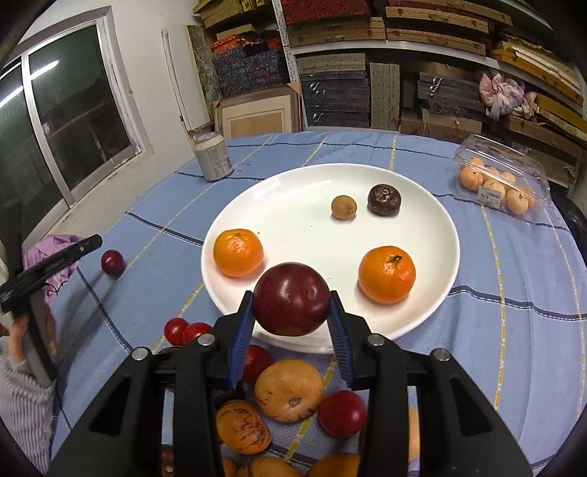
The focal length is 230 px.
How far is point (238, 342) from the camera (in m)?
0.079
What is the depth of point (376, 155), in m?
0.386
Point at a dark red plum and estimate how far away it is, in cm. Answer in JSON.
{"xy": [292, 299], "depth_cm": 10.2}
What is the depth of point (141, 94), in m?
0.903
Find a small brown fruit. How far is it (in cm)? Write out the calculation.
Pixel: (344, 207)
Edge pixels: (331, 208), (357, 208)
Apparent size = 357 - 331 = 26 px
Actual size: about 2.9 cm
Depth = focal length * actual size / apparent size = 230 * 2.9 / 26 = 25.7 cm
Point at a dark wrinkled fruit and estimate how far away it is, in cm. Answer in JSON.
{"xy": [384, 200], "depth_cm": 23.8}
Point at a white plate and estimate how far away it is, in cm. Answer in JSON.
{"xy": [294, 220], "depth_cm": 27.2}
